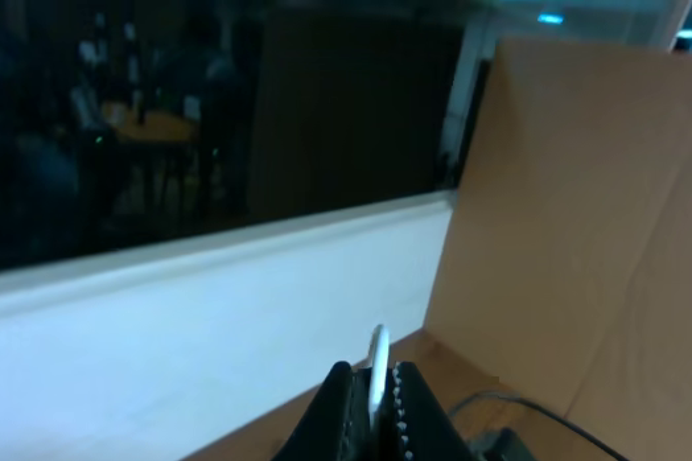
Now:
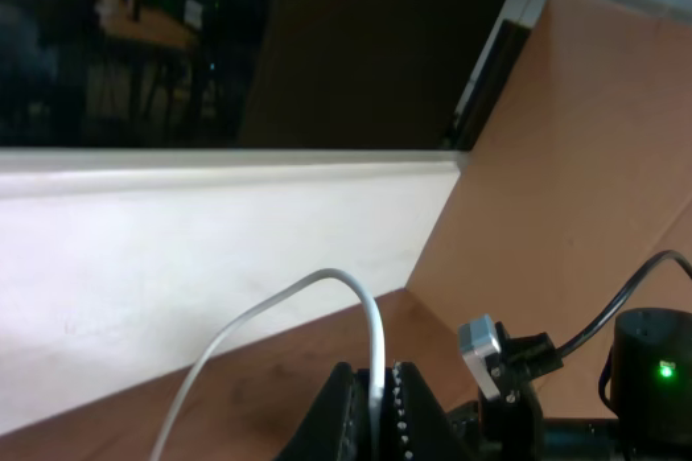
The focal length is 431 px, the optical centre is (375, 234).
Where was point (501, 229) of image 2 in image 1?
[500, 256]
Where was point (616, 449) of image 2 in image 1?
moved
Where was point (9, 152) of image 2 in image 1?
[44, 268]
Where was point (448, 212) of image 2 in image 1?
[448, 248]
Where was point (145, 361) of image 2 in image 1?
[182, 437]
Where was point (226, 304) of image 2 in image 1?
[249, 371]
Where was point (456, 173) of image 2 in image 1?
[448, 211]
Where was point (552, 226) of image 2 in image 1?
[546, 245]
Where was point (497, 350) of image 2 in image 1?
moved
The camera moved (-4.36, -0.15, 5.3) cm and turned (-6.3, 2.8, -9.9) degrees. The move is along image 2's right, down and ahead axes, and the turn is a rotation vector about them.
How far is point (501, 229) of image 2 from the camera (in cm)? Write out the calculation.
In image 1: (500, 256)
Lens distortion: small
Corrected for the turn = (500, 256) rotated by (6.3, -2.8, 9.9) degrees = (476, 228)
Shift in x = 476 − 501 = -25 px
Pixels from centre = 476 − 375 = 101 px
Depth = (focal length × move right − pixels from centre × move ahead) ÷ shift = (431 × (-4.36) − 101 × 5.3) ÷ (-25) = (-1879.16 − 535.3) ÷ (-25) = -2414.46 ÷ (-25) = 96.6 cm
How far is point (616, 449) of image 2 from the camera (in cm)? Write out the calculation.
In image 1: it moved, so can't triangulate
Depth by eye ≈ 26.1 cm
